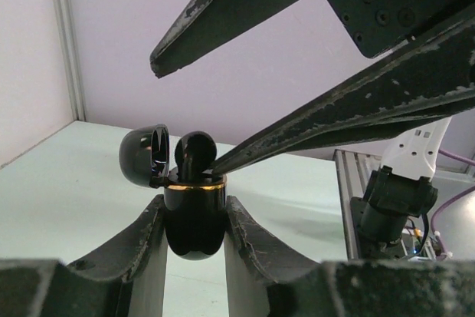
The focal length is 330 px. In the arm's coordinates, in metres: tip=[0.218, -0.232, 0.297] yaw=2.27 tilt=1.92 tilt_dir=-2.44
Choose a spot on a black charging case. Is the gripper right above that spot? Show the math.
Black charging case: at (195, 226)
Spot straight below the gripper: (198, 203)
Gap right in the image ≈ -0.001 m
Gap up in the image ≈ -0.033 m
Image right, in the arm's axes = (cos(yaw), sin(yaw)) = (cos(2.27), sin(2.27)) = (-0.644, 0.765)
Image up, in the arm's axes = (-sin(yaw), cos(yaw)) = (-0.765, -0.644)
Move = gap right * image right + gap up * image up = -0.001 * (-0.644, 0.765) + (-0.033) * (-0.765, -0.644) = (0.026, 0.020) m
Goal = tip + move = (0.218, -0.232) + (0.026, 0.020) = (0.244, -0.212) m
Distance to move = sqrt(0.026^2 + 0.020^2) = 0.033 m
Lined up (within 0.02 m)? 0.033 >= 0.02, so no
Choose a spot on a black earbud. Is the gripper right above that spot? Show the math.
Black earbud: at (195, 150)
Spot straight below the gripper: (198, 203)
Gap right in the image ≈ -0.001 m
Gap up in the image ≈ -0.019 m, after correcting for the viewing angle (in raw pixels, the point is above the landing spot)
Image right, in the arm's axes = (cos(yaw), sin(yaw)) = (cos(2.27), sin(2.27)) = (-0.644, 0.765)
Image up, in the arm's axes = (-sin(yaw), cos(yaw)) = (-0.765, -0.644)
Move = gap right * image right + gap up * image up = -0.001 * (-0.644, 0.765) + (-0.019) * (-0.765, -0.644) = (0.015, 0.011) m
Goal = tip + move = (0.218, -0.232) + (0.015, 0.011) = (0.233, -0.221) m
Distance to move = sqrt(0.015^2 + 0.011^2) = 0.019 m
Lined up (within 0.02 m)? 0.019 < 0.02, so yes
